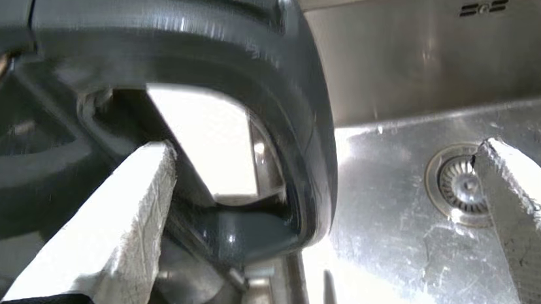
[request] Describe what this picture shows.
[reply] A gripper with two pale, worn fingers is over a stainless steel sink, with a large glossy black object that has a handle-like loop close to the camera on the left.
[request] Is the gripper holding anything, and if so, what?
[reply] Nothing clearly in its grip, though a black object with a handle-like loop is between its fingers.
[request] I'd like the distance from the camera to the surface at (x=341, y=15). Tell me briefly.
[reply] Seen from the camera, the surface at (x=341, y=15) lies at a depth of 40.8 cm.
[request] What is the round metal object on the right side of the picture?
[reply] It is a sink drain with a strainer.
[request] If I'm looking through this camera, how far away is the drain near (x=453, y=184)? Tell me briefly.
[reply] From the lens, the drain near (x=453, y=184) is about 52.3 cm away.
